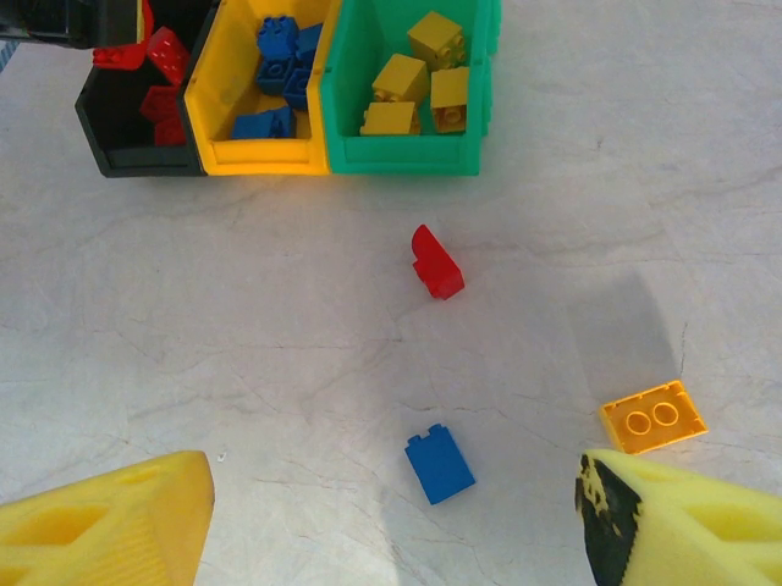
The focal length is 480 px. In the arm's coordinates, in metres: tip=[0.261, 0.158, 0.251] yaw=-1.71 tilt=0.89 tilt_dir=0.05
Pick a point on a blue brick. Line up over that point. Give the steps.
Blue brick: pixel (441, 469)
Going straight down, the gripper lands at: (476, 495)
Gap right in the image ≈ -0.019 m
Gap up in the image ≈ 0.015 m
Image right, in the arm's axes = (cos(yaw), sin(yaw)) = (cos(-1.71), sin(-1.71)) = (-0.139, -0.990)
Image up, in the arm's axes = (-sin(yaw), cos(yaw)) = (0.990, -0.139)
Move = gap right × image right + gap up × image up = -0.019 × (-0.139, -0.990) + 0.015 × (0.990, -0.139) = (0.017, 0.017) m
New position = tip + move = (0.261, 0.158) + (0.017, 0.017) = (0.278, 0.175) m
Length of the move = √(0.017² + 0.017²) = 0.024 m
Lined up before the move (within 0.02 m)? 0.024 ≥ 0.02, so no
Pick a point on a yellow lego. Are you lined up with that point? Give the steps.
Yellow lego: pixel (435, 37)
Going straight down, the gripper lands at: (476, 495)
Gap right in the image ≈ -0.002 m
Gap up in the image ≈ 0.361 m
Image right, in the arm's axes = (cos(yaw), sin(yaw)) = (cos(-1.71), sin(-1.71)) = (-0.139, -0.990)
Image up, in the arm's axes = (-sin(yaw), cos(yaw)) = (0.990, -0.139)
Move = gap right × image right + gap up × image up = -0.002 × (-0.139, -0.990) + 0.361 × (0.990, -0.139) = (0.358, -0.048) m
New position = tip + move = (0.261, 0.158) + (0.358, -0.048) = (0.619, 0.110) m
Length of the move = √(0.358² + (-0.048)²) = 0.361 m
Lined up (within 0.02 m)? 0.361 ≥ 0.02, so no
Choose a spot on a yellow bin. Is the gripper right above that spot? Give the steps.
Yellow bin: pixel (221, 92)
Going straight down, the gripper lands at: (476, 495)
Gap right in the image ≈ -0.193 m
Gap up in the image ≈ 0.331 m
Image right, in the arm's axes = (cos(yaw), sin(yaw)) = (cos(-1.71), sin(-1.71)) = (-0.139, -0.990)
Image up, in the arm's axes = (-sin(yaw), cos(yaw)) = (0.990, -0.139)
Move = gap right × image right + gap up × image up = -0.193 × (-0.139, -0.990) + 0.331 × (0.990, -0.139) = (0.355, 0.145) m
New position = tip + move = (0.261, 0.158) + (0.355, 0.145) = (0.616, 0.303) m
Length of the move = √(0.355² + 0.145²) = 0.383 m
Lined up (within 0.02 m)? 0.383 ≥ 0.02, so no
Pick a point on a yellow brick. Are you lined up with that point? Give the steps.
Yellow brick: pixel (386, 119)
Going straight down, the gripper lands at: (476, 495)
Gap right in the image ≈ -0.047 m
Gap up in the image ≈ 0.282 m
Image right, in the arm's axes = (cos(yaw), sin(yaw)) = (cos(-1.71), sin(-1.71)) = (-0.139, -0.990)
Image up, in the arm's axes = (-sin(yaw), cos(yaw)) = (0.990, -0.139)
Move = gap right × image right + gap up × image up = -0.047 × (-0.139, -0.990) + 0.282 × (0.990, -0.139) = (0.286, 0.007) m
New position = tip + move = (0.261, 0.158) + (0.286, 0.007) = (0.547, 0.165) m
Length of the move = √(0.286² + 0.007²) = 0.286 m
Lined up (within 0.02 m)? 0.286 ≥ 0.02, so no
